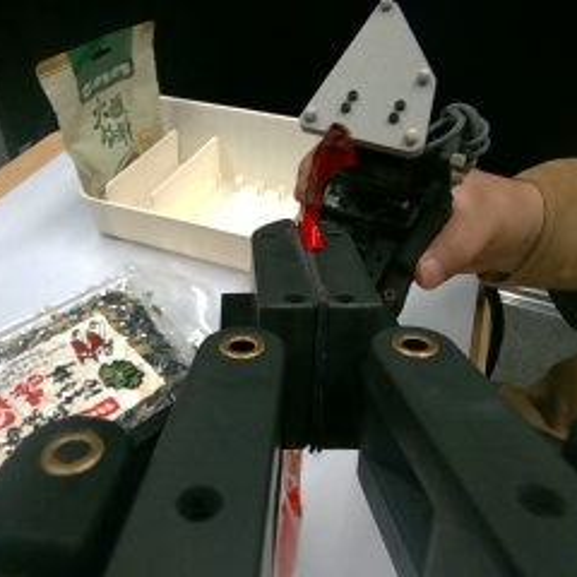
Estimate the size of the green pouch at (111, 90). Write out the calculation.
True span ~ 11.5 cm
Edges: (91, 42), (138, 156)
Span in pixels = sqrt((138 - 91)**2 + (156 - 42)**2) = 123 px
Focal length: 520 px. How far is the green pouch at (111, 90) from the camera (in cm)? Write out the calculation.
Distance = focal length * true span / span in pixels = 520 * 11.5 / 123 = 48.6 cm
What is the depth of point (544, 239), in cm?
33.6
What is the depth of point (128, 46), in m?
0.479
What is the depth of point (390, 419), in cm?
7.3
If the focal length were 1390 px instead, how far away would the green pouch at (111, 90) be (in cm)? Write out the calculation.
Distance = focal length * true span / span in pixels = 1390 * 11.5 / 123 = 130.0 cm
